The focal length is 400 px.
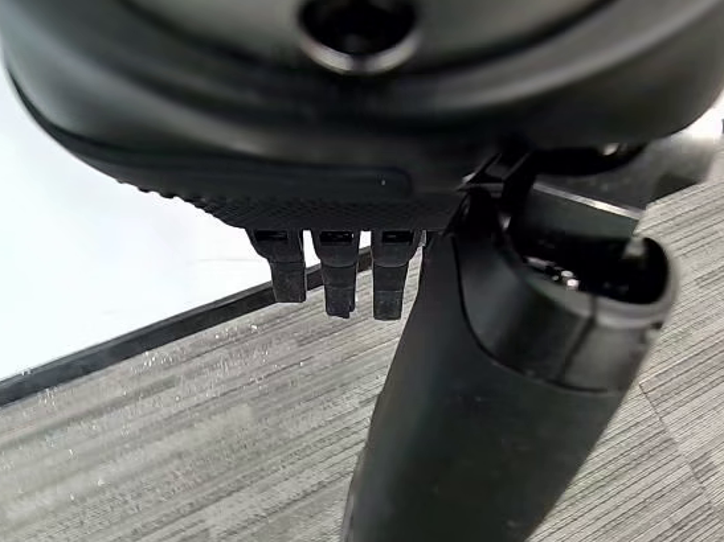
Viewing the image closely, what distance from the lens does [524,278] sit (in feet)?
0.18

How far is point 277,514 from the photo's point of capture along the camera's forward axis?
20.28 inches

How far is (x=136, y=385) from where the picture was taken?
0.56 metres

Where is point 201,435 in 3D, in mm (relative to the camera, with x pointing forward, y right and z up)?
(542, -219, -226)

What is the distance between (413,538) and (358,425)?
517 mm

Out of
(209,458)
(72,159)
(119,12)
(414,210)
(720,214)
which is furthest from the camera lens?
(720,214)

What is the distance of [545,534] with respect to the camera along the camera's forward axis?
0.53m

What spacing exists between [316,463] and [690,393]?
24.26 inches

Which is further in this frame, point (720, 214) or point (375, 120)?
point (720, 214)

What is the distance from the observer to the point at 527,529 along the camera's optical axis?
72 millimetres

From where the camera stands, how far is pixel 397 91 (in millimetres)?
48

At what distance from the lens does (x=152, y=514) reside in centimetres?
50.4

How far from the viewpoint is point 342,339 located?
60.8 cm

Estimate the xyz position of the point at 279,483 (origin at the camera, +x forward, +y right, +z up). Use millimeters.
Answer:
(529, -111, -288)

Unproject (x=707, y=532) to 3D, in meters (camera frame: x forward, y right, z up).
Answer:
(0.554, 0.516, -0.390)

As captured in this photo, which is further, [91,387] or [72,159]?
[91,387]

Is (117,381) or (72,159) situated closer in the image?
(72,159)

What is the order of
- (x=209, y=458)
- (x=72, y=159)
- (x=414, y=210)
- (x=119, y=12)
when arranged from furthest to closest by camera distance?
(x=209, y=458) → (x=72, y=159) → (x=414, y=210) → (x=119, y=12)

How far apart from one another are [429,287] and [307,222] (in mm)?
31

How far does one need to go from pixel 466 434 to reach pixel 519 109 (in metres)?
0.05

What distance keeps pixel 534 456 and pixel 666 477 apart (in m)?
0.73

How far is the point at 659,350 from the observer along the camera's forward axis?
0.66 meters

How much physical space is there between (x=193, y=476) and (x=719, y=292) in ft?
3.05
